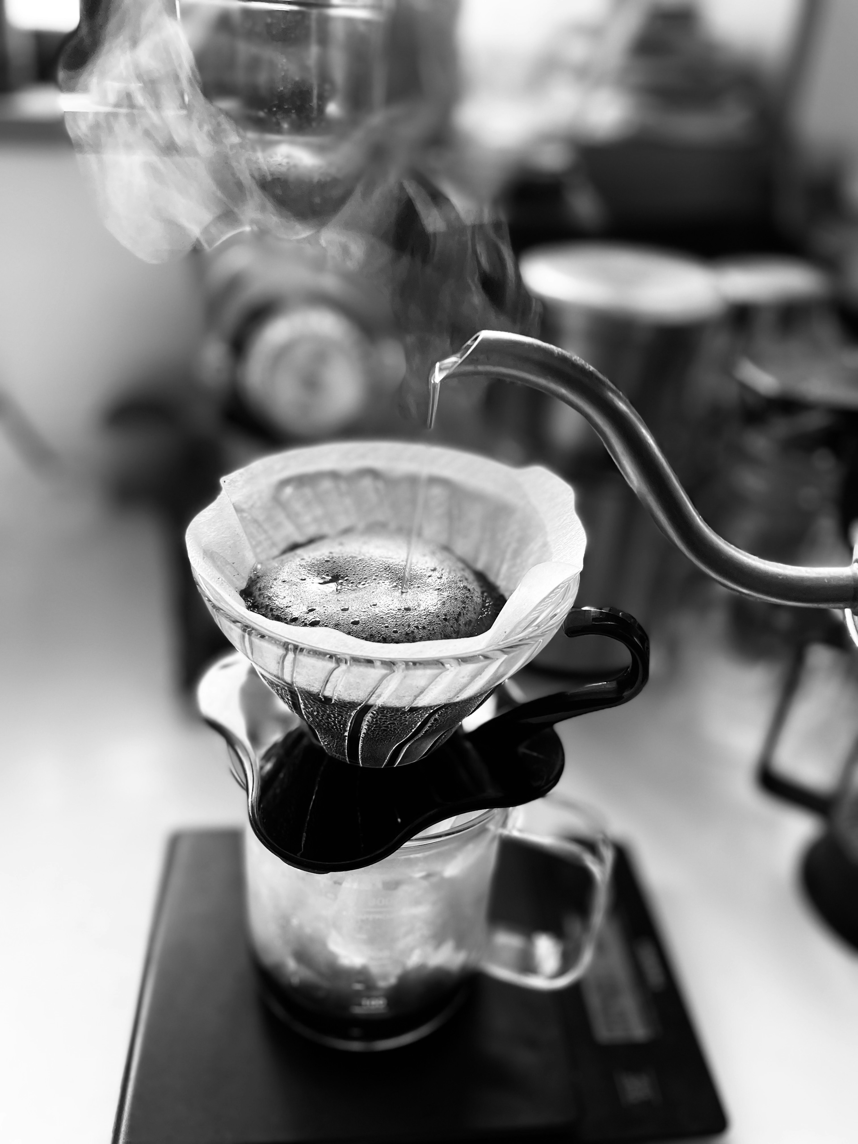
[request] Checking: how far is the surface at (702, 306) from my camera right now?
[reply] 705mm
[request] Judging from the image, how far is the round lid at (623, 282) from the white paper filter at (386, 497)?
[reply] 236mm
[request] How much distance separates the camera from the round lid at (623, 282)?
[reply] 717mm
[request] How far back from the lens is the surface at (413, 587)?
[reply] 502mm
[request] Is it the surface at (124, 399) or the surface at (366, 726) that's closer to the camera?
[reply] the surface at (366, 726)
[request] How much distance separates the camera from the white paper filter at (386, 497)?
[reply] 539mm
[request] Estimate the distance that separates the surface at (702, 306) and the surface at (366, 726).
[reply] 315mm
